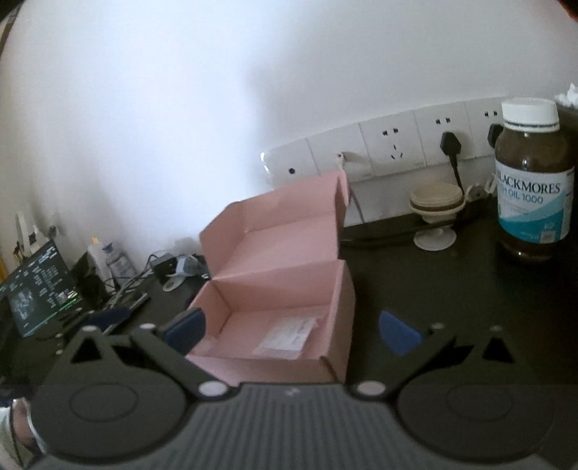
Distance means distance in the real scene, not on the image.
<question>Can you estimate how far the point at (251, 325) is from the point at (239, 282)?</question>
<answer>About 2.1 inches</answer>
<question>Distance from the point at (350, 75) to the point at (117, 112)?</question>
<answer>About 19.7 inches</answer>
<question>Relative to the camera, is the point at (113, 358) farther off than the point at (481, 159)? Return a boolean.</question>
<answer>False</answer>
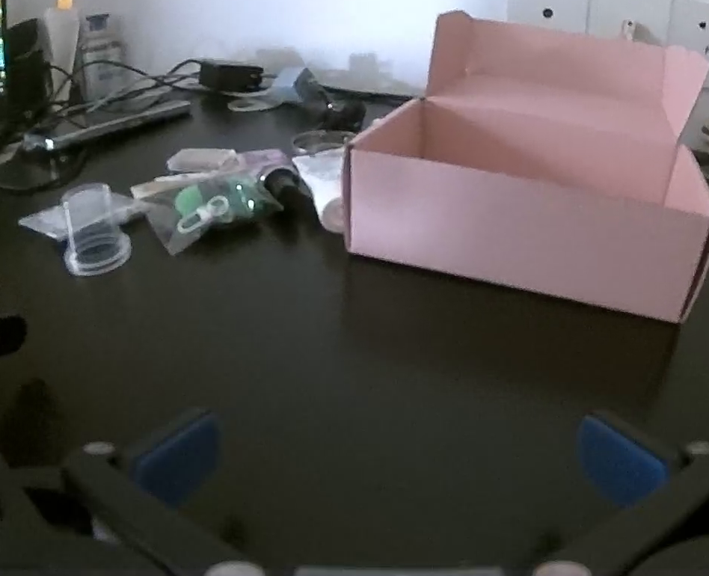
<question>Can you estimate how far the point at (165, 250) is from the point at (493, 146)?</question>
<answer>About 8.2 inches</answer>
<question>Distance from the point at (25, 411) to the point at (46, 286)?</question>
<answer>About 3.7 inches</answer>
<question>Relative to the camera, is the point at (493, 146) farther off than the point at (456, 387)? Return a boolean.</question>
<answer>True</answer>
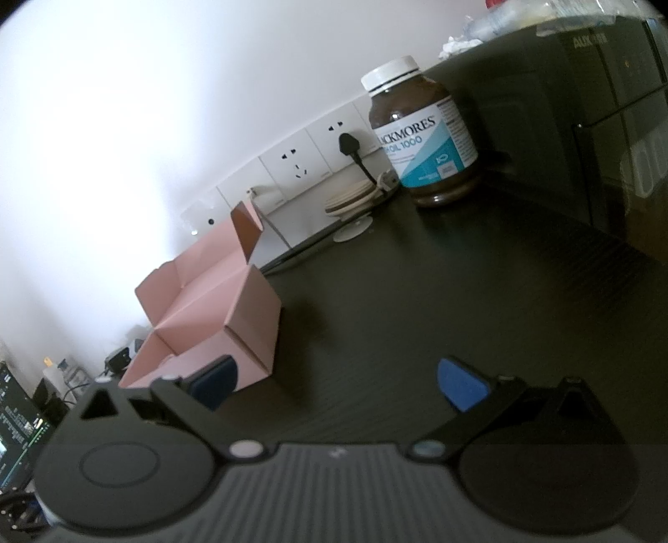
<question>Can you estimate how far the point at (523, 189) is from the point at (216, 328)?</question>
<answer>About 14.6 inches</answer>
<question>Distance from the point at (422, 185) to the point at (572, 226)?</question>
<answer>About 6.5 inches</answer>
<question>Relative to the camera, is the point at (417, 58) farther off than the point at (422, 185)? Return a boolean.</question>
<answer>True</answer>
